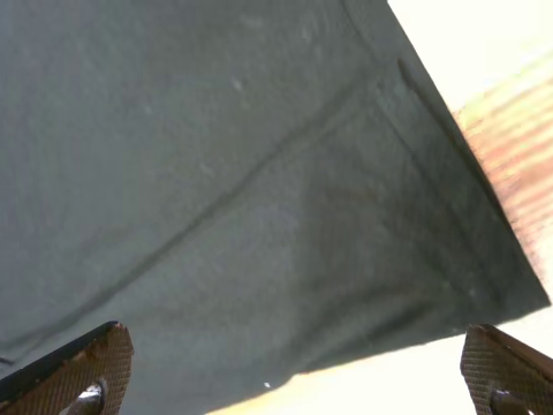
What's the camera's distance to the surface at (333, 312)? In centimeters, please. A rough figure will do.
21 cm
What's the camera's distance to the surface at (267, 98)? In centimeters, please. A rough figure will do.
19 cm
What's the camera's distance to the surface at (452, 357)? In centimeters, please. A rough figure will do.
19 cm
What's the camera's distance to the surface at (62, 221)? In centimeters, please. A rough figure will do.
27 cm
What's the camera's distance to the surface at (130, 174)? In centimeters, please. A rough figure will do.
24 cm
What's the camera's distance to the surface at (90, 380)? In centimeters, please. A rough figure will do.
8 cm
